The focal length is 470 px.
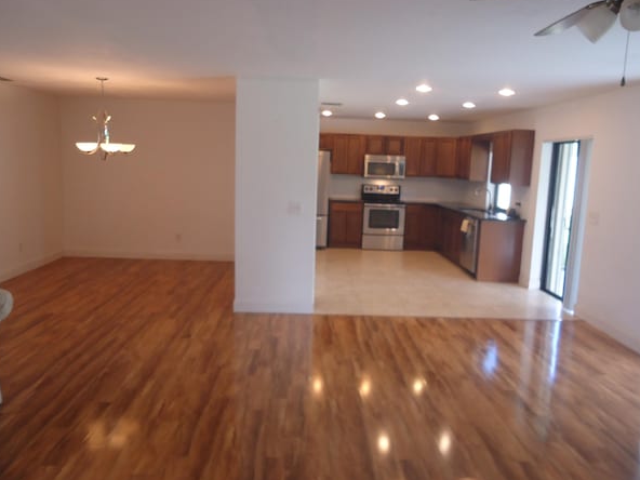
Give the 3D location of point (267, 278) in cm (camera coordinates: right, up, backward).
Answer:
(-56, -41, -502)

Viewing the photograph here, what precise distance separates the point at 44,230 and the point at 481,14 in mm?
6674

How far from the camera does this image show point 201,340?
424 centimetres

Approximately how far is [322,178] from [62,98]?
4.27 meters

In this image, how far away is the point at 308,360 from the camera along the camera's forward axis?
387 cm

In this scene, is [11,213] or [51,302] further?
[11,213]

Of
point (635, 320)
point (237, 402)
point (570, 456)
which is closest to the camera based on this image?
point (570, 456)

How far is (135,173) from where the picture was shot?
7.30m

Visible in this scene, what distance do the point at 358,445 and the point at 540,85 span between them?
3.81 metres

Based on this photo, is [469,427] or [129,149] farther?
[129,149]

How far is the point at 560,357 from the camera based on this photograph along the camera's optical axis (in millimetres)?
4089

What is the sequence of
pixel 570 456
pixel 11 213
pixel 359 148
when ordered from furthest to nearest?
pixel 359 148, pixel 11 213, pixel 570 456

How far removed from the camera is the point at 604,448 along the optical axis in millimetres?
2757

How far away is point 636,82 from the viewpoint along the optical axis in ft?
13.9

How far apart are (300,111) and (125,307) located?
2795 mm

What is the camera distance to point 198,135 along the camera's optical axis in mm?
7260

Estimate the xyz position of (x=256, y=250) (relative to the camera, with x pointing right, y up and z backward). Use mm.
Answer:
(-667, -108, -4949)

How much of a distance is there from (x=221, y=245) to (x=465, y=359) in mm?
4634

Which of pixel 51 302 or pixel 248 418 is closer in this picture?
pixel 248 418

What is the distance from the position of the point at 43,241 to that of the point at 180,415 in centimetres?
513

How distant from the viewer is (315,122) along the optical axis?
4.77 metres

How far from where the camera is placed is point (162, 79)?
495cm

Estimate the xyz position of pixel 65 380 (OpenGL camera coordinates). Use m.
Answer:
(-1.83, -1.00, -3.38)
